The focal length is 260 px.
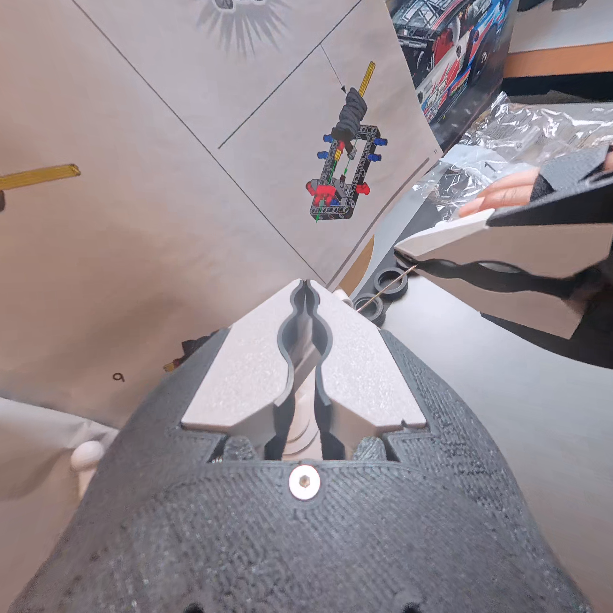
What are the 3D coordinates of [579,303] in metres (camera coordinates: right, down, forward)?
(0.124, -0.001, 0.117)

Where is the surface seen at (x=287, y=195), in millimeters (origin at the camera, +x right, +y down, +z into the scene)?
(-10, -58, 135)

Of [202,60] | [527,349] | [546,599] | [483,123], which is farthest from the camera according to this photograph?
[483,123]

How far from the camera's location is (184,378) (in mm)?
76

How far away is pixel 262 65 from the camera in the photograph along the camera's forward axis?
11.9 cm

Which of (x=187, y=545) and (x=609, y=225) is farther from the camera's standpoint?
(x=609, y=225)

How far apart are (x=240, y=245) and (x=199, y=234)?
1.8cm

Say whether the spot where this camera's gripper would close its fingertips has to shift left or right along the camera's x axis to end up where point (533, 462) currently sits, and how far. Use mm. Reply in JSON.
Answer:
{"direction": "right", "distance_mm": 190}

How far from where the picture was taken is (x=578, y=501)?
196 mm

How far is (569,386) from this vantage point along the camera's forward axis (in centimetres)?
23.0

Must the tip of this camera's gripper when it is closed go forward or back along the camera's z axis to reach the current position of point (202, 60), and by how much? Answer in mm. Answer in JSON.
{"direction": "back", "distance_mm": 47}

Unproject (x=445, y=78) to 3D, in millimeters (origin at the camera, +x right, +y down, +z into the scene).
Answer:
(176, -288, 324)

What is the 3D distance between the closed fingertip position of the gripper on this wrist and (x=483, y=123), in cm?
43.8

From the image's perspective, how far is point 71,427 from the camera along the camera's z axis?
0.103 metres

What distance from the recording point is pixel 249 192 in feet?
0.404

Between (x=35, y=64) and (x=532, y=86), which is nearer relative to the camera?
(x=35, y=64)

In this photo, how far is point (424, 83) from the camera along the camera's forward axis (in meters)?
0.314

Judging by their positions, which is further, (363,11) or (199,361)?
(363,11)

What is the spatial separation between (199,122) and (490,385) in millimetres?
309

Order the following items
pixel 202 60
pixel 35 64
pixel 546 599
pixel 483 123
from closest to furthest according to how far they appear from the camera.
pixel 546 599 → pixel 35 64 → pixel 202 60 → pixel 483 123

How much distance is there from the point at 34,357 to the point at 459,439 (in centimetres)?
14.2

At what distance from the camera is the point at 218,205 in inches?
4.56

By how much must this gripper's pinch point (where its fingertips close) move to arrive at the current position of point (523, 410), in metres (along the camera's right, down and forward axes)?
(0.197, 0.109, 0.081)

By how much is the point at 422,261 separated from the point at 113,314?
6.43 inches

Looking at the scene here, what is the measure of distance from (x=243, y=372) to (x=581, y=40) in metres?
0.595

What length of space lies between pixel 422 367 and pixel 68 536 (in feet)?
0.291

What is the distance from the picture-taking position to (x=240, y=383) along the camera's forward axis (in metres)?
0.075
